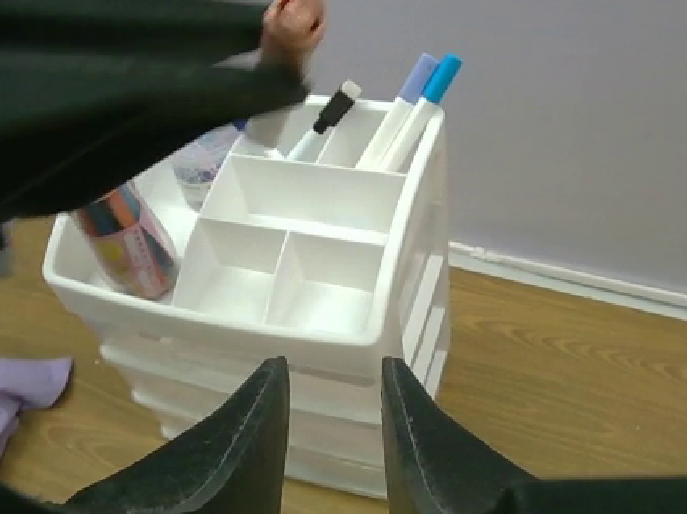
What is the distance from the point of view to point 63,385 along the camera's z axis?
0.623 m

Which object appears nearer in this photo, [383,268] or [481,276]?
[383,268]

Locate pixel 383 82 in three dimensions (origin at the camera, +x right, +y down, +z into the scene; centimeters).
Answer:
(3.7, -16.0, 59.2)

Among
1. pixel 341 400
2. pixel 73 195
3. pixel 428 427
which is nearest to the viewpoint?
pixel 428 427

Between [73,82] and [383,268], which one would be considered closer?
[73,82]

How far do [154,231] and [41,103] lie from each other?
0.894ft

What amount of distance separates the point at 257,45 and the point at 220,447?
9.5cm

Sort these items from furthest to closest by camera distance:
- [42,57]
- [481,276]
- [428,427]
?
[481,276]
[42,57]
[428,427]

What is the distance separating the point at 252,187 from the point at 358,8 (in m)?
0.212

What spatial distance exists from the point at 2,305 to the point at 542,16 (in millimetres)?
640

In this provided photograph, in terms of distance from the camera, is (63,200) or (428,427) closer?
(428,427)

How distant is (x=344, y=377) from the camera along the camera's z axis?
38.5cm

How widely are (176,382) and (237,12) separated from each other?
367mm

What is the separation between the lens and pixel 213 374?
17.08 inches

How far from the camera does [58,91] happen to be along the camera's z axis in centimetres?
12.7

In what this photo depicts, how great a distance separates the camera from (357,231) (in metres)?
0.426

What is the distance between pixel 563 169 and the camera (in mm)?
574

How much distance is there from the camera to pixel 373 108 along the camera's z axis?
0.424m

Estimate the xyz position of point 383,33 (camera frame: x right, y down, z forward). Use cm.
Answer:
(3.4, -19.3, 55.5)

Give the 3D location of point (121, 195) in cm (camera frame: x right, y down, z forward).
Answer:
(-12.5, -3.4, 36.1)

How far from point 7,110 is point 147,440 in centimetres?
51.5

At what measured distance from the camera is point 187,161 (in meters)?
0.444

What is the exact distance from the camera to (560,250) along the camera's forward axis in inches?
25.31
